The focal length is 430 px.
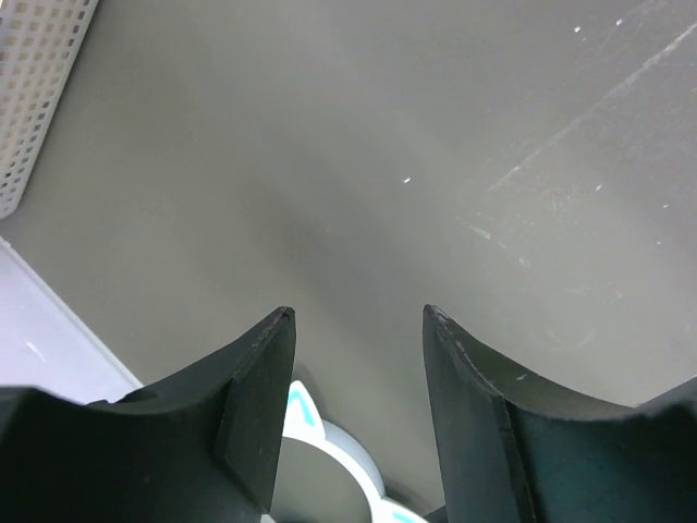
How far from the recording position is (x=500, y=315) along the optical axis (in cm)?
30.1

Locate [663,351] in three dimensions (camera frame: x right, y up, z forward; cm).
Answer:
(20.7, -6.0, 28.2)

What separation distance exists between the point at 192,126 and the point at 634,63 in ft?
0.956

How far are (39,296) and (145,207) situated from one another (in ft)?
0.540

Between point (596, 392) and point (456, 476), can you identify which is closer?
point (456, 476)

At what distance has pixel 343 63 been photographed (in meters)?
0.278

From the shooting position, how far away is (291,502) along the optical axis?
0.400 meters

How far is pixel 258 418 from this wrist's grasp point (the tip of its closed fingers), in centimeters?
5.8

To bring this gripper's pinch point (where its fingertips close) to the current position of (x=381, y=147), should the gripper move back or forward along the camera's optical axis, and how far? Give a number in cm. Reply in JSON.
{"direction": "forward", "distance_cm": 13.8}

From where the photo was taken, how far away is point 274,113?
29.8cm

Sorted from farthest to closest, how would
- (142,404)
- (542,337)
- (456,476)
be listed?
(542,337)
(456,476)
(142,404)

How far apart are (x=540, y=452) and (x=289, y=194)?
0.918 feet

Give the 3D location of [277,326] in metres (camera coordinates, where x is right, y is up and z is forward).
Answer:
(-0.022, -0.018, 0.122)

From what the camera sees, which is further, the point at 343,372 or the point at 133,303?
the point at 133,303

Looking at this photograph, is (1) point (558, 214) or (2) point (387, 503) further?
(2) point (387, 503)

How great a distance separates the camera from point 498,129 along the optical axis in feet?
0.875

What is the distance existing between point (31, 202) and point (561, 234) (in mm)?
435

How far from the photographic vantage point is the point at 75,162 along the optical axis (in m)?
0.350

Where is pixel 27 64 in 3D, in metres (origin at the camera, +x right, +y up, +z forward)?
(-0.213, 0.128, 0.274)

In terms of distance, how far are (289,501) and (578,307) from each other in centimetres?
31.2

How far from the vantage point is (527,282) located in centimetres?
29.0

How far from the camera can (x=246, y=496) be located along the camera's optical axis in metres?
0.090

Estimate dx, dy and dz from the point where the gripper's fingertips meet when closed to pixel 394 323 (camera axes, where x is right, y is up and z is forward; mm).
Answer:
(30, -27, 173)

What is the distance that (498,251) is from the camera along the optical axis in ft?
0.947

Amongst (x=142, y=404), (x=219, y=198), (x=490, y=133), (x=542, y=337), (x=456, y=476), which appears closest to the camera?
(x=142, y=404)

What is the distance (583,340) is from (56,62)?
42.0 cm

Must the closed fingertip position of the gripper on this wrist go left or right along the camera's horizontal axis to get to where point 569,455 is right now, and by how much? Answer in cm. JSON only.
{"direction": "right", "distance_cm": 2.5}
